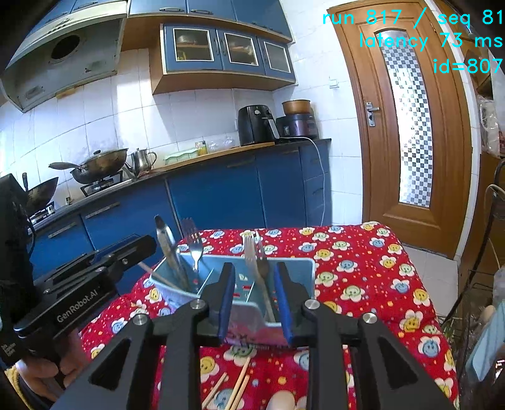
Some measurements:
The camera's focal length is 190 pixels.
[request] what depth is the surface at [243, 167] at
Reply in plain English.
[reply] In camera coordinates, the surface at [243, 167] has a depth of 93.8 cm.
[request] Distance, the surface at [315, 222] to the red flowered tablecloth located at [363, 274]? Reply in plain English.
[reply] Measured in 3D, the distance from the surface at [315, 222] to the red flowered tablecloth located at [363, 274] is 122.5 cm.
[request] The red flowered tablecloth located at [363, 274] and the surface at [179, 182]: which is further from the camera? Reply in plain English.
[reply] Measured from the camera, the farther of the red flowered tablecloth located at [363, 274] and the surface at [179, 182] is the surface at [179, 182].
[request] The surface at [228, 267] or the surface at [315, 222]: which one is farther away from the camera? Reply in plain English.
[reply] Of the surface at [228, 267] and the surface at [315, 222], the more remote from the camera is the surface at [315, 222].
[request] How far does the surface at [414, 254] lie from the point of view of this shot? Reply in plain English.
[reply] The z-distance from the camera to the surface at [414, 254] is 102.2 cm.
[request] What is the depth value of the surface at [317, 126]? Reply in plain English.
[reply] The photo places the surface at [317, 126] at a depth of 139.8 cm.
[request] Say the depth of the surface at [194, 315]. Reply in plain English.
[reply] In this image, the depth of the surface at [194, 315] is roughly 7.0 cm.
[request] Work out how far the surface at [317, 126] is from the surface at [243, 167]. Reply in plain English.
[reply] Taking depth into account, the surface at [317, 126] and the surface at [243, 167] are 89.5 cm apart.
